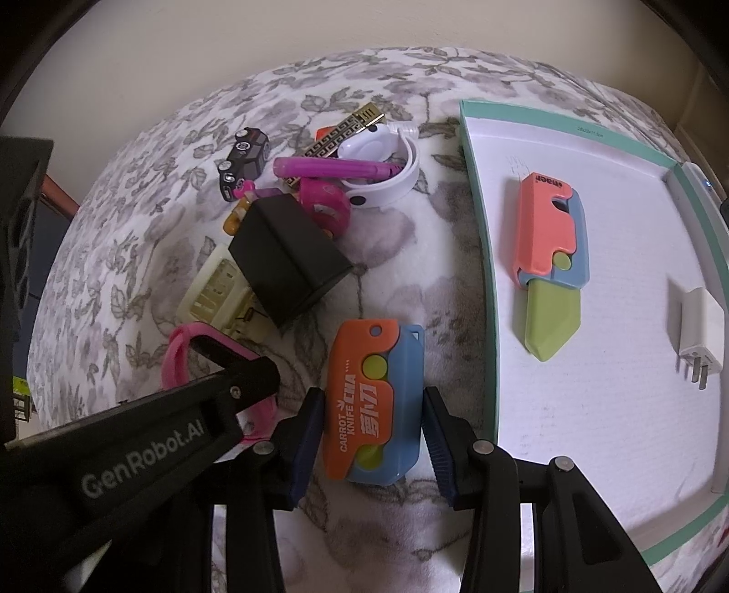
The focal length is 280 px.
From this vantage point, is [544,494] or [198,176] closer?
[544,494]

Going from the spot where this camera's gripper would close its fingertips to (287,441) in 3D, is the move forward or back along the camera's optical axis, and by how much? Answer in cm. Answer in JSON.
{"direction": "back", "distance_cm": 4.8}

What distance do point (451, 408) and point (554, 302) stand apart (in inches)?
2.69

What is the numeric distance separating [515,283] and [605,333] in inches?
2.34

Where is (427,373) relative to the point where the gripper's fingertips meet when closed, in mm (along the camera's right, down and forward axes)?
(26, -13, -3)

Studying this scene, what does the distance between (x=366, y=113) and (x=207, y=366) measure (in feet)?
0.618

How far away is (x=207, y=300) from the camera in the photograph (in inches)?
5.26

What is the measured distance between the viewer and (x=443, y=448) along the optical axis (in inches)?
3.22

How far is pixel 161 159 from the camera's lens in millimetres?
275

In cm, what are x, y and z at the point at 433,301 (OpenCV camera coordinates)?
(3.1, -1.0, 13.6)

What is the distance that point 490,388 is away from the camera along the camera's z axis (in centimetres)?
10.4

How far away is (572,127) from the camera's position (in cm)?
13.1

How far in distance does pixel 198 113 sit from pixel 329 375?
1.623 feet

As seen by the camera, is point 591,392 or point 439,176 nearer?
point 591,392

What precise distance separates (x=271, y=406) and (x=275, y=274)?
6.6cm

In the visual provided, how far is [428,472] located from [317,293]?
0.094 m

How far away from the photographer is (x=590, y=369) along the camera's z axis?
0.106m

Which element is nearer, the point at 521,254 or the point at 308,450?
the point at 308,450

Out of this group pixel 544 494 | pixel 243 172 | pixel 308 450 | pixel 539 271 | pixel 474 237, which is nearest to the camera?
pixel 544 494

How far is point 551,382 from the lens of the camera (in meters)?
0.110

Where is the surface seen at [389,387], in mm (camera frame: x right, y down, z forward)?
(8, 26, 108)

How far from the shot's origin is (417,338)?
116 millimetres

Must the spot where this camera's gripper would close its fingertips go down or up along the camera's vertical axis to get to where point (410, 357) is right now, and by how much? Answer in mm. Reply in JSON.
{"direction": "up", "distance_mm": 22}

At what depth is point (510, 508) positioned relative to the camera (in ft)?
0.166

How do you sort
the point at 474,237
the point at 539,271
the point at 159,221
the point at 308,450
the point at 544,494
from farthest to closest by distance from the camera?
the point at 159,221 > the point at 474,237 > the point at 539,271 > the point at 308,450 > the point at 544,494

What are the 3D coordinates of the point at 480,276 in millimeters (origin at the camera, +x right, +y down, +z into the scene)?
(57, -23, 135)

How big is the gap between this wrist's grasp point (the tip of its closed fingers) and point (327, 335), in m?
0.039
